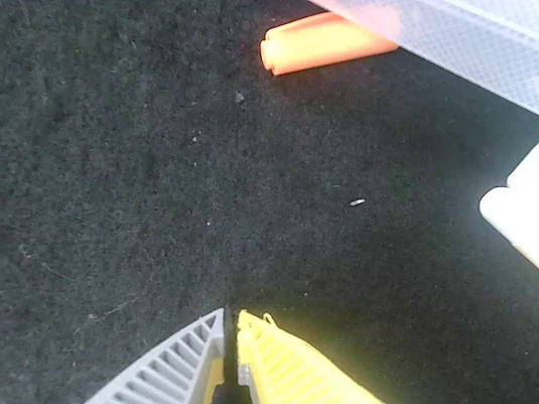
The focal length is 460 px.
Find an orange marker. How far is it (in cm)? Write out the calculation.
Location: (324, 43)
Opposite edges: (260, 52), (368, 30)
Span in pixels = √((368 - 260)² + (52 - 30)²) = 110 px
Physical span ≈ 3.4 cm
Depth = focal length × physical span / span in pixels = 460 × 3.4 / 110 = 14.2 cm
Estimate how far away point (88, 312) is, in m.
0.139
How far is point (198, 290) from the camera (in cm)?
14.0
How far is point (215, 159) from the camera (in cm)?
14.3
